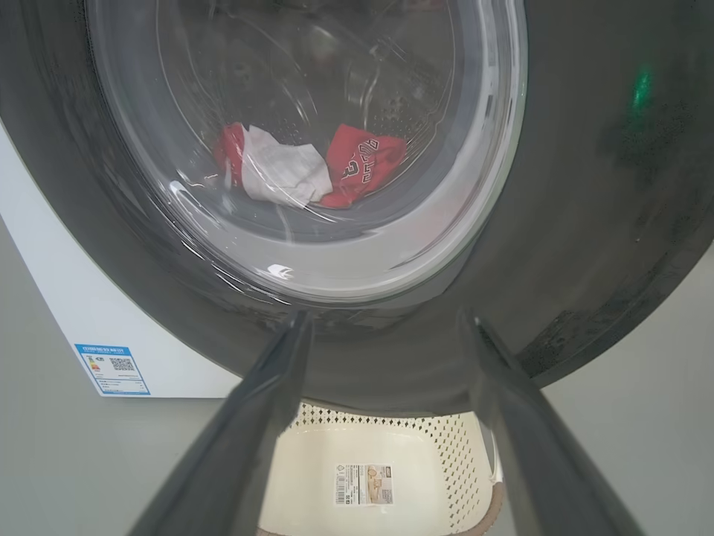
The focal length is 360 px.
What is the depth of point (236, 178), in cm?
40.6
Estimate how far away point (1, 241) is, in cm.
79.3
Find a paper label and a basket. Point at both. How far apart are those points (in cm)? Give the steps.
Paper label: pixel (363, 481), depth ≈ 51.9 cm
Basket: pixel (439, 497), depth ≈ 51.0 cm
Gap in the image plane ≈ 10.9 cm
Depth gap = 51.9 − 51.0 = 0.9 cm
Straight-line distance = √(gap in the image plane² + depth gap²) = √(10.9² + 0.9²) = 10.9 cm
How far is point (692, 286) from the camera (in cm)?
110.5
